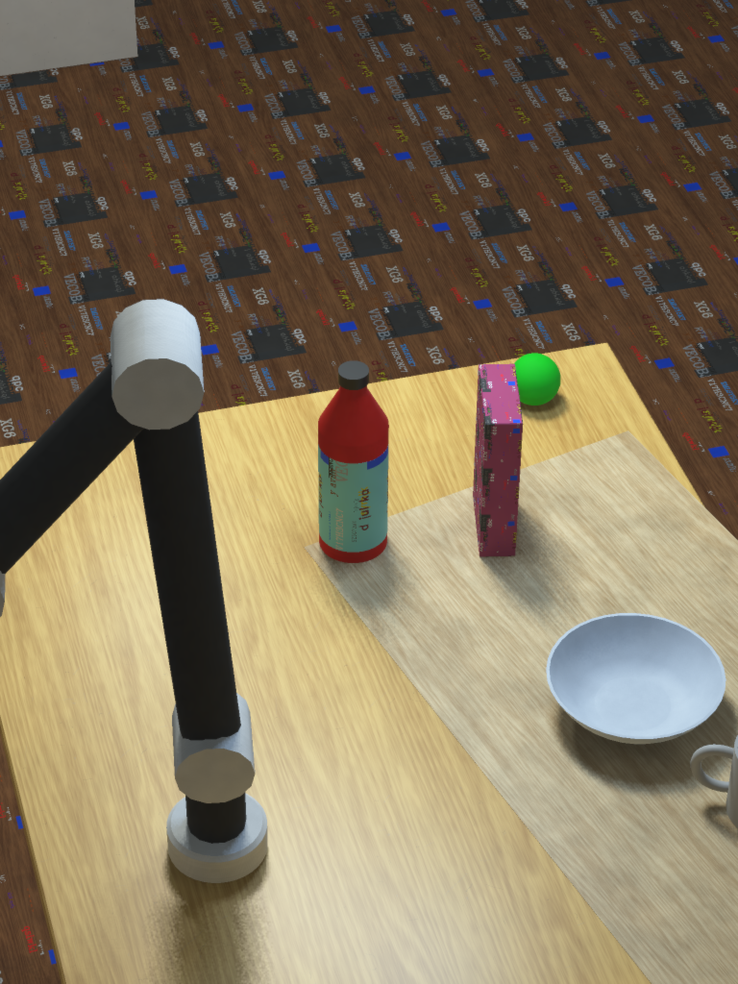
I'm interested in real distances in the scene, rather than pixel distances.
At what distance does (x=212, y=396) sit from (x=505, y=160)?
824 mm

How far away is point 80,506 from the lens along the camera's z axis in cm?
262.3

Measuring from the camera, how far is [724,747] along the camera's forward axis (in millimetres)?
2271

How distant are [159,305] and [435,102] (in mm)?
2742

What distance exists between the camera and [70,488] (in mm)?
1917

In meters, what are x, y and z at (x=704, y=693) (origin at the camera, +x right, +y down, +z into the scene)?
(0.317, 0.190, 2.391)

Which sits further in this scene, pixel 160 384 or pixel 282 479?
pixel 282 479

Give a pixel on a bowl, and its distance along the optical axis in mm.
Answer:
(635, 677), 2430 mm

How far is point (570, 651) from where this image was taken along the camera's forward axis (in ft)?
7.94

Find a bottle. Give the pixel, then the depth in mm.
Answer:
(353, 470), 2479 mm

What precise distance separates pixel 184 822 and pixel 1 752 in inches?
45.16

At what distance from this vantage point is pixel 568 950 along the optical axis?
2182 millimetres

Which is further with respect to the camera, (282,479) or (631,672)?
(282,479)

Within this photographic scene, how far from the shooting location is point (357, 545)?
2543 mm

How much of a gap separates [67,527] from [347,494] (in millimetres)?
306

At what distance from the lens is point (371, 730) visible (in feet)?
7.81

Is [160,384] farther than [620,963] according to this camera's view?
No

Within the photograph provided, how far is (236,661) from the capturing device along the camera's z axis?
96.48 inches

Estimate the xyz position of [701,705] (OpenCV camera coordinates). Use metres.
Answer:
(0.313, 0.201, 2.380)
